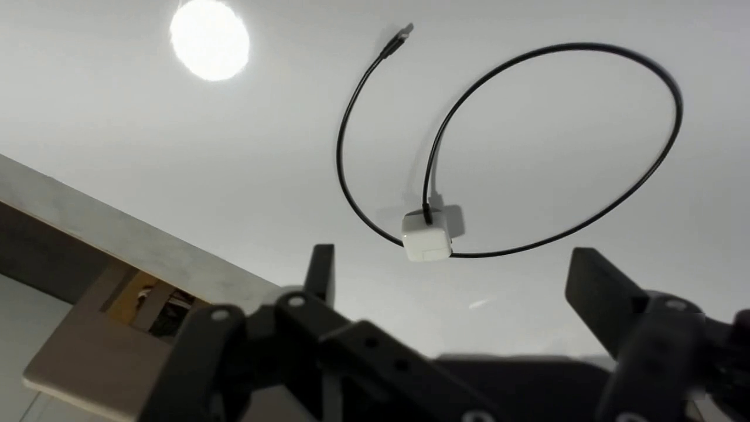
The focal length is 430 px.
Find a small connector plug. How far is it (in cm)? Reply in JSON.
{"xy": [401, 39], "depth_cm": 32.1}
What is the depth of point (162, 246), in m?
0.509
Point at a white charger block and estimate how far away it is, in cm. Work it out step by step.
Location: (428, 240)
Endpoints: (422, 210), (429, 261)
Apparent span = √((429 − 422)² + (261 − 210)²) = 51 px
Actual span ≈ 5.4 cm
Depth = focal length × actual span ÷ apparent span = 430 × 5.4 ÷ 51 = 45.5 cm
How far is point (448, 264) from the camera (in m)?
0.491
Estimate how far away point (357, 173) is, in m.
0.411
